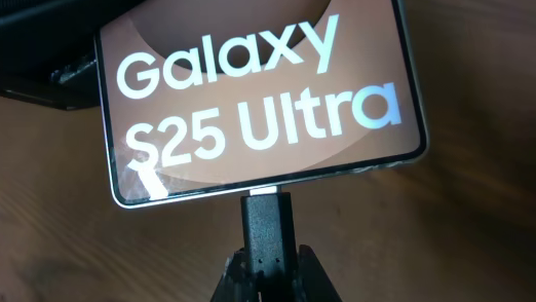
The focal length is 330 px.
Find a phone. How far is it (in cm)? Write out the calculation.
Pixel: (260, 88)
Edges: (101, 101), (409, 51)
Apparent size = sqrt((409 - 101)^2 + (101 - 51)^2) = 312 px
Actual size: about 7.4 cm
Depth = focal length * actual size / apparent size = 330 * 7.4 / 312 = 7.8 cm
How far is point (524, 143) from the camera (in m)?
0.277
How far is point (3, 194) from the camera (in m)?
0.414
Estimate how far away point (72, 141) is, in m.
0.420
